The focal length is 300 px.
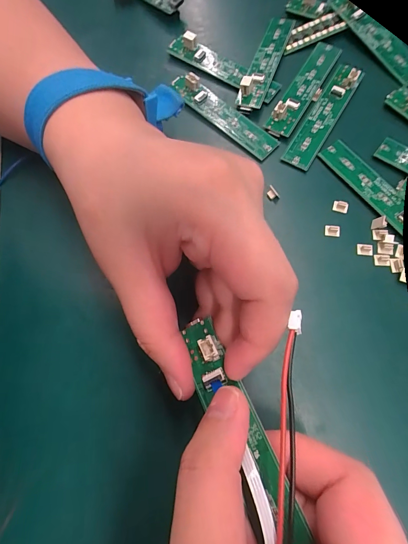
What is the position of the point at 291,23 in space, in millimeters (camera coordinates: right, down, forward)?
(60, -170, 208)

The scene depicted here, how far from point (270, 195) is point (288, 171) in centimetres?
2.2

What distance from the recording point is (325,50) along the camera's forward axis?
8.06 inches

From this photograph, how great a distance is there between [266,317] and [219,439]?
0.041 m

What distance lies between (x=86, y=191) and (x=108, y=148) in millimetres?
18

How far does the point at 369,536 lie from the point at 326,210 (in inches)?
5.67

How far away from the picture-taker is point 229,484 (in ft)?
0.285

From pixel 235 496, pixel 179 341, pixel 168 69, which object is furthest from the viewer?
pixel 168 69

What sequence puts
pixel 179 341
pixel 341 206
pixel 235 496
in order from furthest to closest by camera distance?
pixel 341 206 → pixel 179 341 → pixel 235 496

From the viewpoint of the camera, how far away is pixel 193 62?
204 millimetres

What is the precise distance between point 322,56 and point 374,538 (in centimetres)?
24.8

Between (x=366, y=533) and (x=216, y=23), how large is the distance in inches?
11.20

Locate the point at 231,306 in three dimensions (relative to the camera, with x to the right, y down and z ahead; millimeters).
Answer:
(10, 12, 108)

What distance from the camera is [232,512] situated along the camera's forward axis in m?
0.083

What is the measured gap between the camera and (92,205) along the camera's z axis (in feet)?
0.355

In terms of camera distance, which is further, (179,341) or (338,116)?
(338,116)

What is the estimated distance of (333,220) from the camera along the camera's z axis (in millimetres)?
173

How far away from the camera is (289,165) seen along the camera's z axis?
18.4 cm

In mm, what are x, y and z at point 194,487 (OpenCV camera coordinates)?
(-3, 61, 86)

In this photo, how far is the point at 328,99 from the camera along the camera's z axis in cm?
19.0

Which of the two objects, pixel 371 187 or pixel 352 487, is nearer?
pixel 352 487

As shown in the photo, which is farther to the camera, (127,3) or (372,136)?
(127,3)

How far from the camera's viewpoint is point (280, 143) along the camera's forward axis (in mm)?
188
